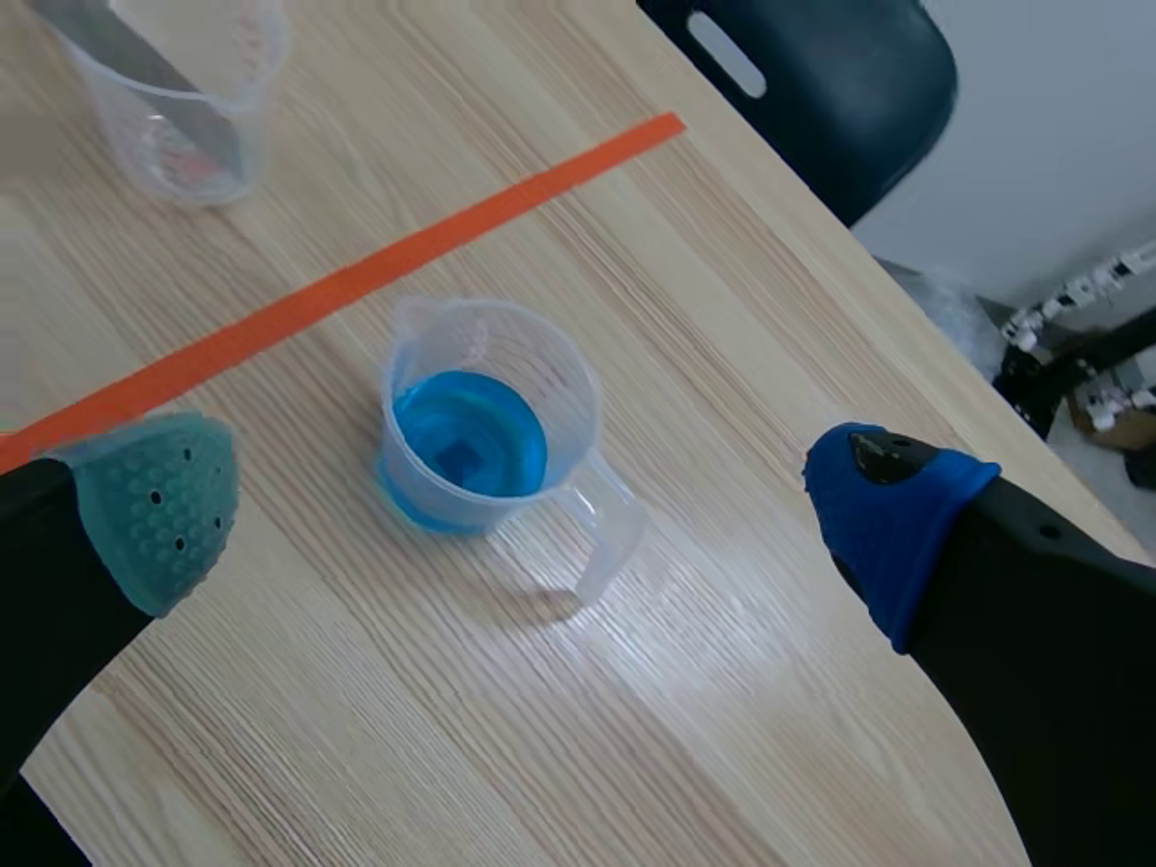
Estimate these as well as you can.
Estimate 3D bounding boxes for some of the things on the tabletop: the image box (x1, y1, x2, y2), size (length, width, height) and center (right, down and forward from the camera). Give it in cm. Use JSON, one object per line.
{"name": "clear plastic measuring cup", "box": [379, 298, 645, 605], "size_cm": [18.3, 9.6, 8.5], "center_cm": [-4.1, 0.3, 33.4]}

